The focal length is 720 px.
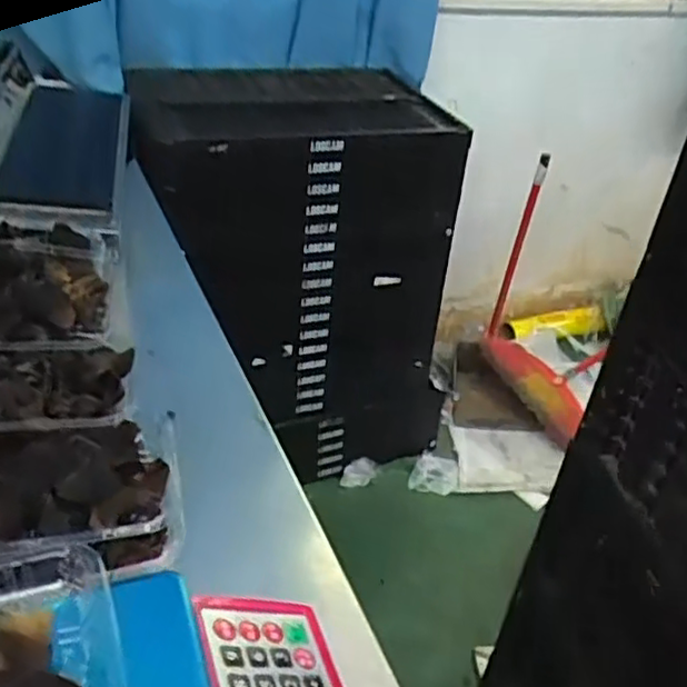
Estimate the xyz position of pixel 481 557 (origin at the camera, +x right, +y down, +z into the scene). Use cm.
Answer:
(30.3, 46.8, 158.4)

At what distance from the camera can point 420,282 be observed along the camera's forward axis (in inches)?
59.81

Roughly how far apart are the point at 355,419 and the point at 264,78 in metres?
0.791

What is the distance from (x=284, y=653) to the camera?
0.440 metres

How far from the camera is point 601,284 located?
227.8cm

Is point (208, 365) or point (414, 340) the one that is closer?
point (208, 365)

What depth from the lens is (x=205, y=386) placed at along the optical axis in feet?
2.467

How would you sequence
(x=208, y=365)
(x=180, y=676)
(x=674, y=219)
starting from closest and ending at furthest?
(x=180, y=676) → (x=674, y=219) → (x=208, y=365)

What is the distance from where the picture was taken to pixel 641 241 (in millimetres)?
2306

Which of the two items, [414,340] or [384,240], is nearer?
[384,240]

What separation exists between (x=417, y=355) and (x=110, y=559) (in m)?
1.210

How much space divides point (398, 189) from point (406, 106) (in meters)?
0.240

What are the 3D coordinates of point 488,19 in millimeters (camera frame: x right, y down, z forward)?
(345, -771, 1725)

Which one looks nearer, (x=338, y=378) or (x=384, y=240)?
(x=384, y=240)

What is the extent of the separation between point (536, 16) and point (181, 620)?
1.852m

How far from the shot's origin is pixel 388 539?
1.569m

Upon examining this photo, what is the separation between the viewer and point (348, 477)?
5.633 feet

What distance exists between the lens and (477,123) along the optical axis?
2.332 meters

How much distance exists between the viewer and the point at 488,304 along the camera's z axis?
2148mm

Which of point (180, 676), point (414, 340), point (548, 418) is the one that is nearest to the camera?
point (180, 676)

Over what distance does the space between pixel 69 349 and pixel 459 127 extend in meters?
1.022

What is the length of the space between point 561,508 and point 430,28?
1373 mm

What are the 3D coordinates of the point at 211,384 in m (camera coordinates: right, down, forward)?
(-0.137, 0.042, 0.753)
